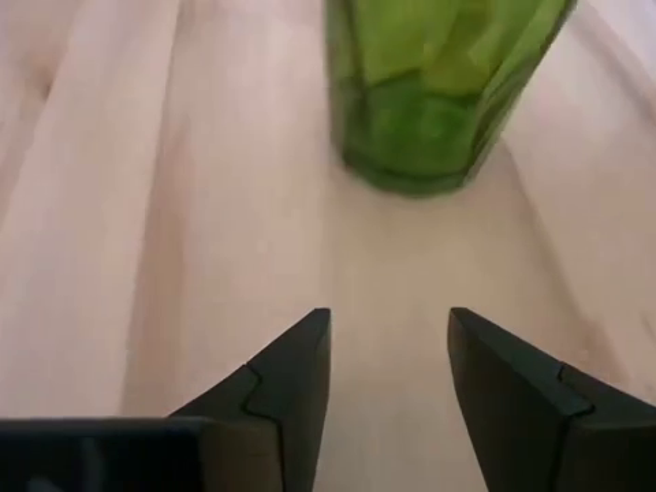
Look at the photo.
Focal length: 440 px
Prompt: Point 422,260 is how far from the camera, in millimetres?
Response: 147 mm

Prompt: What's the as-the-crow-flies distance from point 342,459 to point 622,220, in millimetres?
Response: 133 mm

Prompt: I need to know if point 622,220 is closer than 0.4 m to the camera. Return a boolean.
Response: true

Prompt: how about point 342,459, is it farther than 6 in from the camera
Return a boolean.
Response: false

